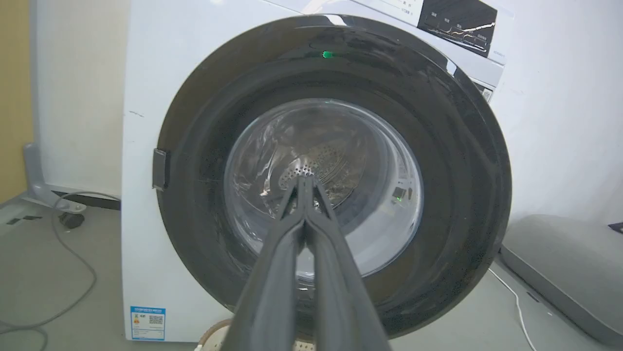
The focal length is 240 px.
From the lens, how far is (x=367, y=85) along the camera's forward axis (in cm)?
30.9

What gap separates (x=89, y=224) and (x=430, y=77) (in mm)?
1112

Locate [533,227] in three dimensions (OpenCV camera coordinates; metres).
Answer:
(1.173, 0.304, 1.208)

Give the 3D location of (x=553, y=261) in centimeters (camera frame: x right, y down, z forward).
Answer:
(114.7, 43.3, 106.7)

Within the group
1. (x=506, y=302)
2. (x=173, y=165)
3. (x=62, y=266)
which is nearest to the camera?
(x=173, y=165)

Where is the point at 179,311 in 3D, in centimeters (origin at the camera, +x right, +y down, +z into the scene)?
(-27.5, 29.6, 48.5)

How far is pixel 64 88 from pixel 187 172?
783 mm

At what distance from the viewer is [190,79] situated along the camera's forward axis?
0.307 metres

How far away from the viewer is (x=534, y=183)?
125.6 centimetres

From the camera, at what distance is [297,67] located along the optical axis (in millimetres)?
300

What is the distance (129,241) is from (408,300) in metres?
0.475

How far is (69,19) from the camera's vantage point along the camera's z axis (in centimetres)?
67.4

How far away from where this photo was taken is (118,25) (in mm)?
708

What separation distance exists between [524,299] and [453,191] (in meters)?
1.225

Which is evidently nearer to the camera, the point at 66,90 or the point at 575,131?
the point at 66,90

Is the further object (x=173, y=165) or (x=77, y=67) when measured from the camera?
(x=77, y=67)

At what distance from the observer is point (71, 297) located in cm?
56.8

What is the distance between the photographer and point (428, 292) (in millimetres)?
348

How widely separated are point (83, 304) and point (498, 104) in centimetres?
162.4

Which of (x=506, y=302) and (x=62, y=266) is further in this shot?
(x=506, y=302)

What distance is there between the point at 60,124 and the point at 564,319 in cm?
216.3

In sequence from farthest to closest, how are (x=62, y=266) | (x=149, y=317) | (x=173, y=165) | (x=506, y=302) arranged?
(x=506, y=302)
(x=62, y=266)
(x=149, y=317)
(x=173, y=165)

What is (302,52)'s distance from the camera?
0.285 m
